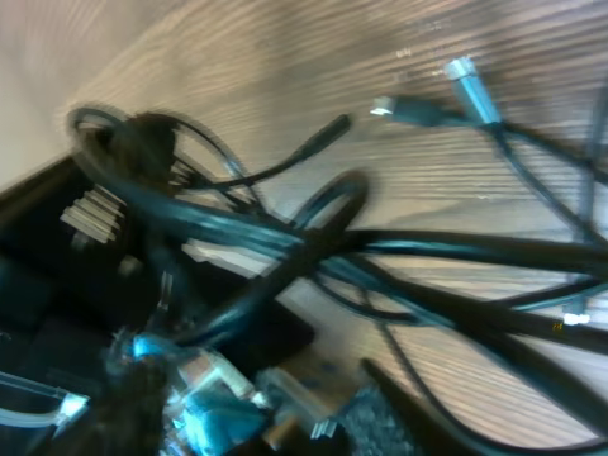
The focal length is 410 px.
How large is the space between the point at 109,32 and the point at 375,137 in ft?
1.005

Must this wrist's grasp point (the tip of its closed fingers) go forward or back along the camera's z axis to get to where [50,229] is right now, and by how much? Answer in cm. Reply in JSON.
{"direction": "forward", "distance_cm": 3.7}

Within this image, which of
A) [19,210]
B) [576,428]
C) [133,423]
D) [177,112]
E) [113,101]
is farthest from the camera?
[113,101]

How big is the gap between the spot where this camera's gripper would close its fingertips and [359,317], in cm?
25.7

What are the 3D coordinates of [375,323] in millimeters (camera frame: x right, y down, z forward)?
(55, 75, 331)

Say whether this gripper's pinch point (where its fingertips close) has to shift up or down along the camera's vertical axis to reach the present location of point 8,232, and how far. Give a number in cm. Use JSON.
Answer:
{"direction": "up", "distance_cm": 3.3}

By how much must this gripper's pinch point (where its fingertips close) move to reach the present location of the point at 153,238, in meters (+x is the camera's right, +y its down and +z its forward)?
(-0.050, -0.030, 0.063)

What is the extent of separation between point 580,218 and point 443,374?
162 millimetres

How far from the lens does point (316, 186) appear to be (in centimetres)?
29.3

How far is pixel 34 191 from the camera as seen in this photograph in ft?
0.439

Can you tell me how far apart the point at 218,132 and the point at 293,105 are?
99 millimetres

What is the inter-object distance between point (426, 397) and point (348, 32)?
0.275m

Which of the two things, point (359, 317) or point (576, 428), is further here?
point (359, 317)

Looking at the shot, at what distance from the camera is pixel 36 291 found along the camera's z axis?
0.126m

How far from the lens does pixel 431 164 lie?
22.1cm

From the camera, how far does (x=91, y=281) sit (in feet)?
0.460

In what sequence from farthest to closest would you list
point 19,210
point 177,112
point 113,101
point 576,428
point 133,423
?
point 113,101, point 177,112, point 576,428, point 19,210, point 133,423

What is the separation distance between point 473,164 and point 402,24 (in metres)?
0.074

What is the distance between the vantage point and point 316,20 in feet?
0.730

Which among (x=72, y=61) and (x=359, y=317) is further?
(x=72, y=61)

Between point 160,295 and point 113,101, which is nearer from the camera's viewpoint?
point 160,295

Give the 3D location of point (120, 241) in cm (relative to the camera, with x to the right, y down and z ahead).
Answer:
(-6.9, 0.5, 14.9)

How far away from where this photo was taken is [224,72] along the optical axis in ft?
0.970

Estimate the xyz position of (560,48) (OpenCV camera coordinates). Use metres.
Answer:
(0.094, -0.066, 0.160)

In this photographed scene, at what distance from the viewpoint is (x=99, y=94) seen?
479 mm

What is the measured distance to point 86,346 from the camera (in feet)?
0.455
